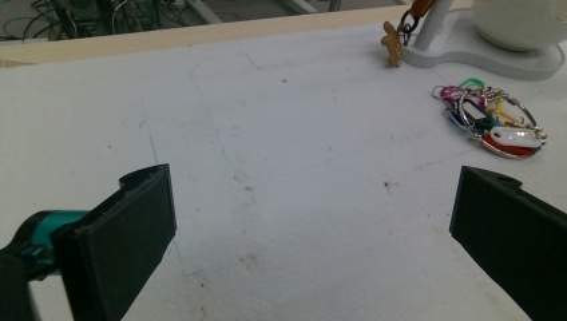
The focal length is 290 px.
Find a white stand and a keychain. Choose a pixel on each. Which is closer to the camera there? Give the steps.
White stand: at (455, 44), depth ≈ 38.0 cm
Keychain: at (508, 134), depth ≈ 28.0 cm
Depths: 28.0 < 38.0
Closer: keychain
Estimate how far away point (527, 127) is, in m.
0.288
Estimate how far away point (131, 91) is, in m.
0.282
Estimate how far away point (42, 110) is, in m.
0.255
